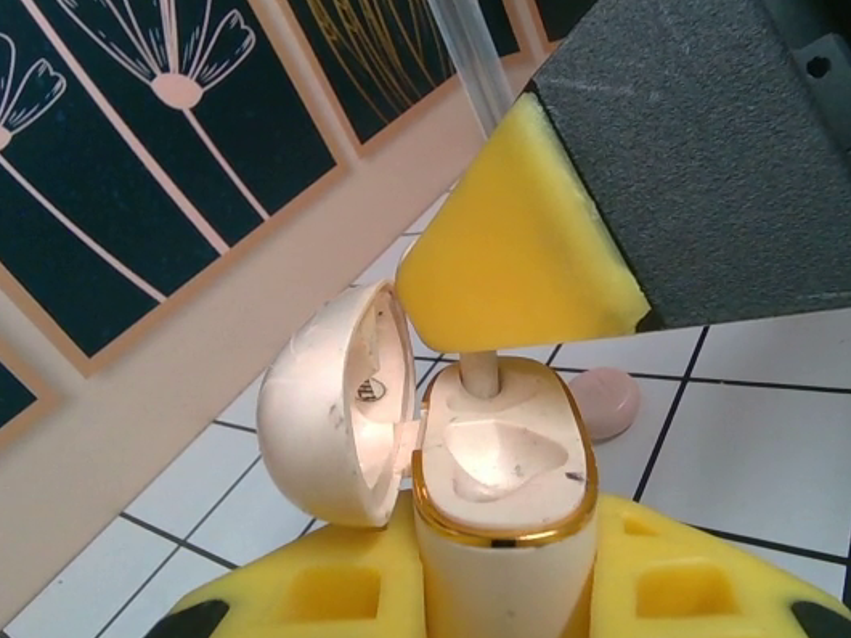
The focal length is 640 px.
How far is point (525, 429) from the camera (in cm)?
8.4
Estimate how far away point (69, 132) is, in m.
0.476
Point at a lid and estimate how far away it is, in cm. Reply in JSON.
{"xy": [339, 388], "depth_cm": 6.8}
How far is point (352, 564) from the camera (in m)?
0.070
